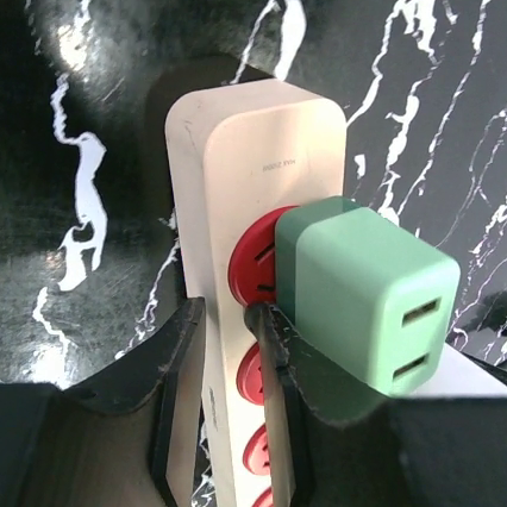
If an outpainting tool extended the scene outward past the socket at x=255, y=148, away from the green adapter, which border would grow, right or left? Left.
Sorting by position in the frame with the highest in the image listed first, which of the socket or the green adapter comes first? The socket.
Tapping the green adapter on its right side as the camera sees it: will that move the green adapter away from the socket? No.
